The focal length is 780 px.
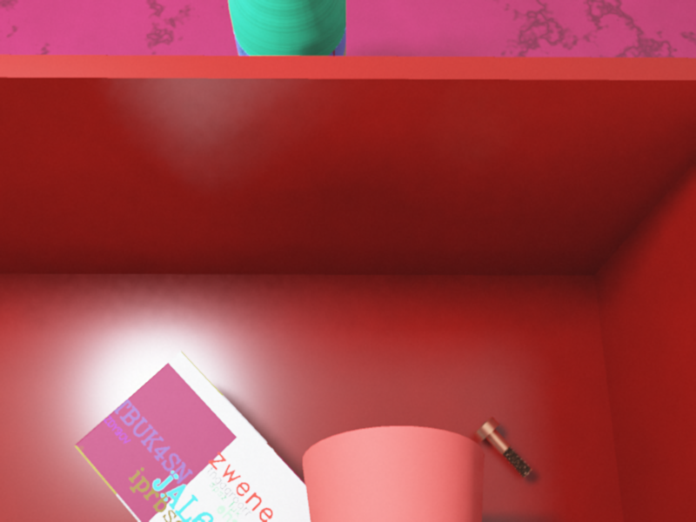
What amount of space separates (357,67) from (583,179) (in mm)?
137

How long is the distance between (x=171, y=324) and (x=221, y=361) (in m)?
0.040

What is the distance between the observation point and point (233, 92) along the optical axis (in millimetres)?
303

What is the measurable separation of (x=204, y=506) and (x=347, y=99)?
0.693 ft

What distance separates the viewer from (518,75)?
0.295 meters

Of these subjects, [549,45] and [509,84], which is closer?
[509,84]

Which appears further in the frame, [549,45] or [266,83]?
[549,45]

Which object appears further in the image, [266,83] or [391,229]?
[391,229]

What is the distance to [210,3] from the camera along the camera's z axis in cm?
57.5

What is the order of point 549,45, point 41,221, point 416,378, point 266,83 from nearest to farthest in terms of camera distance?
point 266,83, point 41,221, point 416,378, point 549,45

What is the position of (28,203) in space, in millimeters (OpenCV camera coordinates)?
(-163, -29, 397)

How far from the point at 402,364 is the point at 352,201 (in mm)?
128

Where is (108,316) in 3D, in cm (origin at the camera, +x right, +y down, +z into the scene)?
(-14.9, 3.4, 48.6)

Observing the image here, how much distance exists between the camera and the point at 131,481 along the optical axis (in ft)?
1.269

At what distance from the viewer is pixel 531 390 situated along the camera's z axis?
0.471m

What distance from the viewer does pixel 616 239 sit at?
0.441 metres

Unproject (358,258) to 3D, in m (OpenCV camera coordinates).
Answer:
(0.006, -0.001, 0.470)

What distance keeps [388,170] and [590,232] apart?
0.449ft

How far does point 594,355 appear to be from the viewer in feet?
1.570

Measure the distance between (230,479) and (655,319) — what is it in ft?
0.755

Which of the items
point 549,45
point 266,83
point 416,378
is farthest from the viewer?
point 549,45

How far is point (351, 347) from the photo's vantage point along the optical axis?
479 millimetres

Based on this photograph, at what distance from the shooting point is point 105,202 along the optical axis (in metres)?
0.396
